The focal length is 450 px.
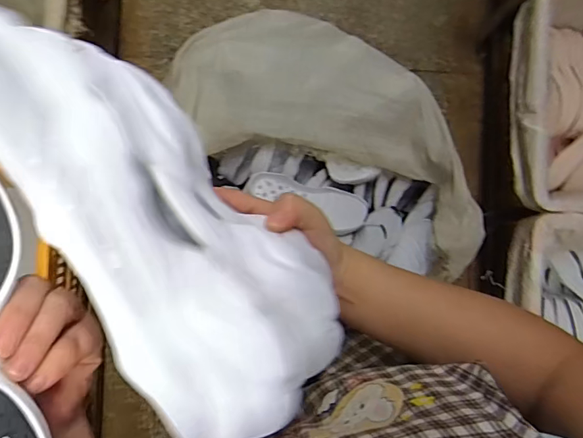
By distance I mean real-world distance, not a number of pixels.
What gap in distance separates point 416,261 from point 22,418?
2.817 ft

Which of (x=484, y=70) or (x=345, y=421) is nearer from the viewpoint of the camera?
(x=345, y=421)

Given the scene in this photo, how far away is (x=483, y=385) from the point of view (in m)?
0.28

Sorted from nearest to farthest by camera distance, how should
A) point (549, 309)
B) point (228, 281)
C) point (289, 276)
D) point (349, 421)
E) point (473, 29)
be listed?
point (228, 281) < point (289, 276) < point (349, 421) < point (549, 309) < point (473, 29)

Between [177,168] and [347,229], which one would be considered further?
[347,229]

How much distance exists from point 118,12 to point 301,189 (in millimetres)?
770

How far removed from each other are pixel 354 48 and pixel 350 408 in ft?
2.75

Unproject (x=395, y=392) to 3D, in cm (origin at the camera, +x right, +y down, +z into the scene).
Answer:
(6.8, 11.3, 29.5)

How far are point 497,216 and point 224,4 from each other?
977 mm

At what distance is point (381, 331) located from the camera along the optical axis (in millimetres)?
375

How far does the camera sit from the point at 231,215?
31.4 centimetres

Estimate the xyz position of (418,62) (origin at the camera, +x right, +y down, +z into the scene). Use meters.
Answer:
(0.385, -0.473, 1.333)

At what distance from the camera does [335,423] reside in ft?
1.00

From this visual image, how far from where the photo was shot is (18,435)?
24.5 centimetres

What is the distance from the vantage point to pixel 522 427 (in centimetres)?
23.1

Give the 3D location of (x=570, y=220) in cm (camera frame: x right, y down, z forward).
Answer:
(48.3, 0.4, 75.2)

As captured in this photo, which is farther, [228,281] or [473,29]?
[473,29]

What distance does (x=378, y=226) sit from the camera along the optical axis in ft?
3.21

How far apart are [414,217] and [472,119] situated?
0.42m

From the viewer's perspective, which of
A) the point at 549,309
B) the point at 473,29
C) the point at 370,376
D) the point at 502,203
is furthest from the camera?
the point at 473,29

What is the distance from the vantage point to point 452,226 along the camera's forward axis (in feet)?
2.80

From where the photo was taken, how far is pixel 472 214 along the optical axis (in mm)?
825

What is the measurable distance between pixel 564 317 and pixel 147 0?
53.40 inches
